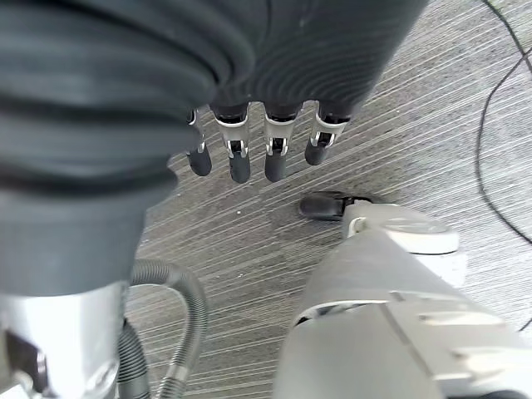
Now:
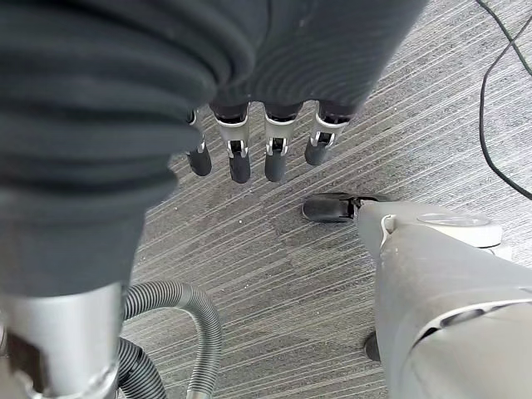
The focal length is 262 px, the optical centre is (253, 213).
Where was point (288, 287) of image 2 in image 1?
[279, 279]
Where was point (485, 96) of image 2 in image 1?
[489, 104]
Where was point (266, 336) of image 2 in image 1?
[256, 324]
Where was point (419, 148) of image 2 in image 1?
[418, 152]
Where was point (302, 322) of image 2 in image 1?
[291, 315]
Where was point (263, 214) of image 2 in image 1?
[261, 206]
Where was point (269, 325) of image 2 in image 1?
[260, 314]
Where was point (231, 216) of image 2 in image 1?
[230, 206]
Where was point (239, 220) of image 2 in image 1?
[238, 211]
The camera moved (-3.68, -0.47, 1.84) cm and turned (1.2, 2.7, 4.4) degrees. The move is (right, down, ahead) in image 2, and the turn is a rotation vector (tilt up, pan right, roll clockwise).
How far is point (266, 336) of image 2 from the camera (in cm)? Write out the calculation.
In image 1: (256, 324)
Lens distortion: small
Without the rotation = (256, 324) rotated by (-1.2, -2.7, -4.4) degrees = (252, 330)
Parallax in x = 252 - 266 = -14 px
Pixels from centre = 252 - 253 = -1 px
Depth = (focal length × move right - pixels from centre × move ahead) / parallax = (262 × (-3.68) - (-1) × 1.84) / (-14) = (-964.16 - (-1.84)) / (-14) = -962.32 / (-14) = 68.7 cm
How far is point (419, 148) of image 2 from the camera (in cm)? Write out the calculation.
In image 1: (418, 152)
Lens distortion: small
Without the rotation = (418, 152) rotated by (-1.2, -2.7, -4.4) degrees = (396, 148)
Parallax in x = 396 - 419 = -23 px
Pixels from centre = 396 - 253 = 143 px
Depth = (focal length × move right - pixels from centre × move ahead) / parallax = (262 × (-3.68) - 143 × 1.84) / (-23) = (-964.16 - 263.12) / (-23) = -1227.28 / (-23) = 53.4 cm
